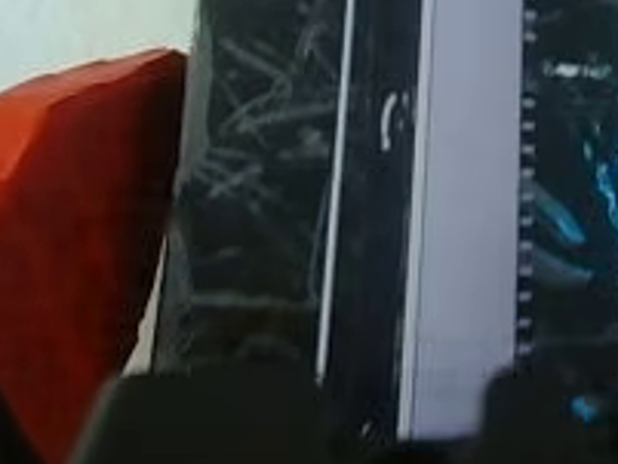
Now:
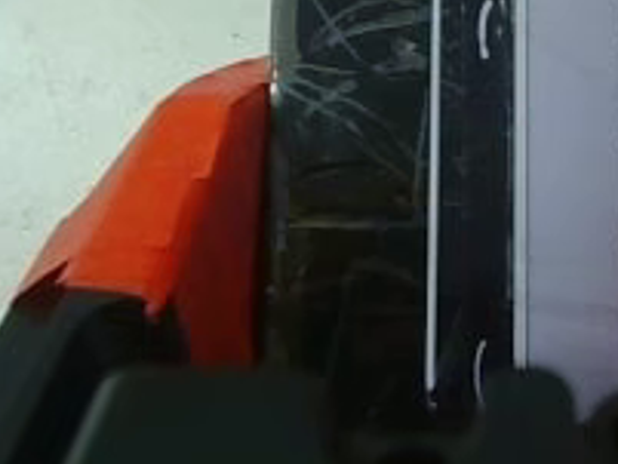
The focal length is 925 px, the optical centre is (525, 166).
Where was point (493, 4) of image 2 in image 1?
moved
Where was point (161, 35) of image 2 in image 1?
out of view
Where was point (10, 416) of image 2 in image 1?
on the gripper
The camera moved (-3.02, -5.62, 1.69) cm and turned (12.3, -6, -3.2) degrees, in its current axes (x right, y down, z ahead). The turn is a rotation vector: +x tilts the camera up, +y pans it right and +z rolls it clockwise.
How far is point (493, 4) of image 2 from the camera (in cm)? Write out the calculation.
In image 1: it moved, so can't triangulate
Estimated depth ≈ 11.3 cm
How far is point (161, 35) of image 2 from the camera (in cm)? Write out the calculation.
In image 1: out of view, so can't triangulate
Estimated depth ≈ 15.3 cm
